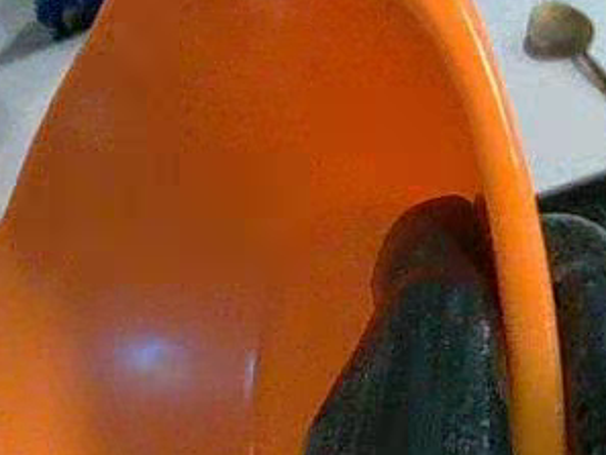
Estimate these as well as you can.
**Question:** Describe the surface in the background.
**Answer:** It is a plain, pale whitish surface.

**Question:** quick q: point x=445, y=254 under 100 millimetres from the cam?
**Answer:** Yes.

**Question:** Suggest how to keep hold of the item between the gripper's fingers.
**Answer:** Keep a firm pinch on its rim.

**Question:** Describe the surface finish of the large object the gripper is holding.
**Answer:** It is smooth and glossy, with a bright spot of reflected light.

